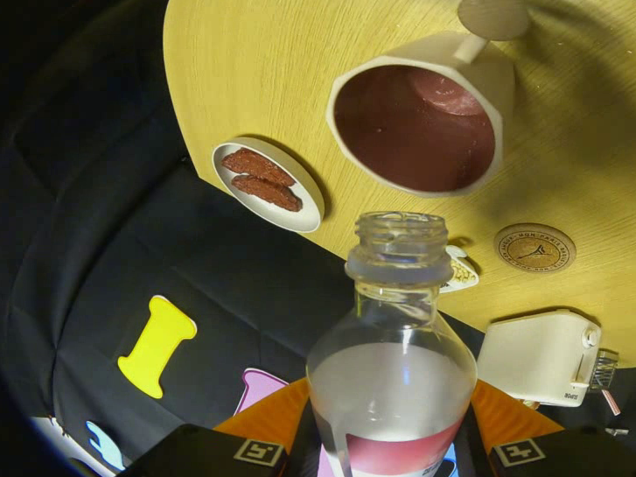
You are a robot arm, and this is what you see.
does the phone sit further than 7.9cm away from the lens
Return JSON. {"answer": null}
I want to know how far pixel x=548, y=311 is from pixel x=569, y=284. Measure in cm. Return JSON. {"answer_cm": 9.8}
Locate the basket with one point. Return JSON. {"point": null}
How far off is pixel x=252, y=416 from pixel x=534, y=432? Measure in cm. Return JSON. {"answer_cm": 10.8}
